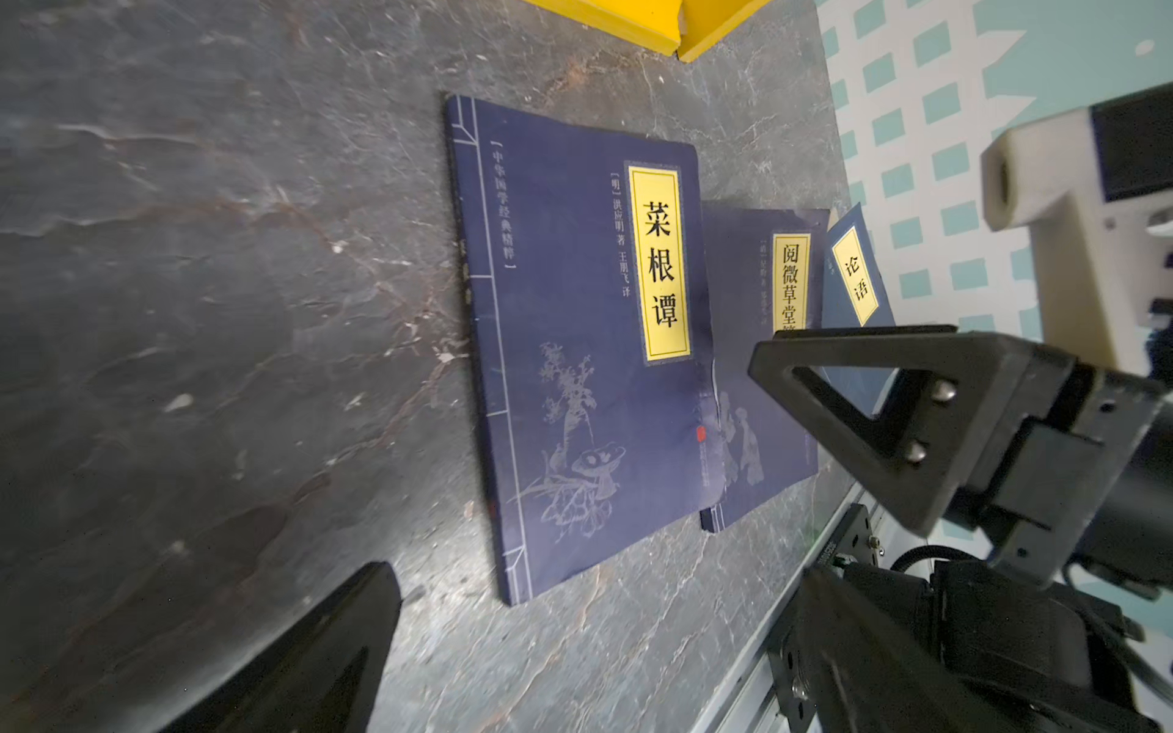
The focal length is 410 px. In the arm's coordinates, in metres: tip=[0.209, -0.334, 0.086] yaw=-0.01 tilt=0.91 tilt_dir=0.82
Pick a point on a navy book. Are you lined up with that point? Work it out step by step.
Navy book: at (576, 202)
Where the gripper would land if lowered vertically: (453, 528)
Gap right in the picture ≈ 0.045 m
Gap up in the picture ≈ 0.129 m
Picture right, in the arm's axes = (cos(yaw), sin(yaw)) = (cos(-0.01), sin(-0.01)) = (1.000, -0.010)
Picture up, in the arm's axes = (-sin(yaw), cos(yaw)) = (0.010, 1.000)
Move = gap right × picture right + gap up × picture up = 0.045 × (1.000, -0.010) + 0.129 × (0.010, 1.000) = (0.046, 0.129) m
Target = tip + move = (0.209, -0.334) + (0.046, 0.129) = (0.255, -0.205) m
Distance to move = √(0.046² + 0.129²) = 0.137 m
Lined up (within 0.02 m)? 0.137 ≥ 0.02, so no
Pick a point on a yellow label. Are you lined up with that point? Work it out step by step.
Yellow label: at (657, 235)
Where the gripper would land if lowered vertically: (453, 528)
Gap right in the picture ≈ 0.094 m
Gap up in the picture ≈ 0.127 m
Picture right, in the arm's axes = (cos(yaw), sin(yaw)) = (cos(-0.01), sin(-0.01)) = (1.000, -0.010)
Picture up, in the arm's axes = (-sin(yaw), cos(yaw)) = (0.010, 1.000)
Move = gap right × picture right + gap up × picture up = 0.094 × (1.000, -0.010) + 0.127 × (0.010, 1.000) = (0.095, 0.126) m
Target = tip + move = (0.209, -0.334) + (0.095, 0.126) = (0.304, -0.208) m
Distance to move = √(0.095² + 0.126²) = 0.158 m
Lined up (within 0.02 m)? 0.158 ≥ 0.02, so no
